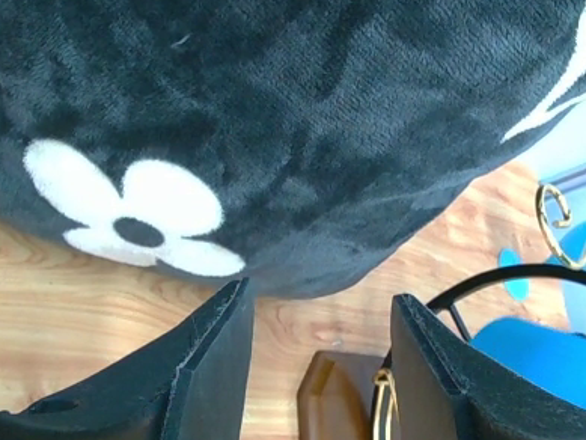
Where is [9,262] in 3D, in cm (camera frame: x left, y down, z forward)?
(17.4, 2.6, 36.8)

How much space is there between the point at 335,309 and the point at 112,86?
0.35 meters

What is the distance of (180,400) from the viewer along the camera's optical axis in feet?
0.26

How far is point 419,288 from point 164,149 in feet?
1.49

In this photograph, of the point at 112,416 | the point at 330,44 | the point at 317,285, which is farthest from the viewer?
the point at 317,285

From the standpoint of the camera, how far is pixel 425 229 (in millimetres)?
699

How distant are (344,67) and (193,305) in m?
0.27

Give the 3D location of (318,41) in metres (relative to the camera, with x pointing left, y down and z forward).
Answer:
(-0.010, -0.068, 0.225)

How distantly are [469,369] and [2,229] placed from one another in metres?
0.35

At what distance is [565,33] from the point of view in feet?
0.74

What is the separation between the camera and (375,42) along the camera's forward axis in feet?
0.73

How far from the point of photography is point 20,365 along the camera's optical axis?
1.157 feet

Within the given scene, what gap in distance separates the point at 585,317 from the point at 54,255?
0.85 meters

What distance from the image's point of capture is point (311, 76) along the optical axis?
0.23 metres

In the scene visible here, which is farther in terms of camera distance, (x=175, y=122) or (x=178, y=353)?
(x=175, y=122)

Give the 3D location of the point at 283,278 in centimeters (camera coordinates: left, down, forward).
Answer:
(0.5, 3.4, 35.1)

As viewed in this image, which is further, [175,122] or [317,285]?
[317,285]

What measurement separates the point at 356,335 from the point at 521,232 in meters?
0.44

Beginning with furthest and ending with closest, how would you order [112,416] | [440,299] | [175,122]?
[440,299]
[175,122]
[112,416]

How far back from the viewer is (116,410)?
0.07m

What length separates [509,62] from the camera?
9.10 inches

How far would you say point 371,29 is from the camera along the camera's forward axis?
220mm
